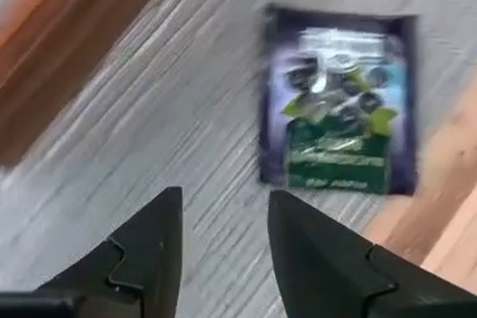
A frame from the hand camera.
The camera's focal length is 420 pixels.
| the dark sachet at (336, 102) distance from viewpoint | 7 in |
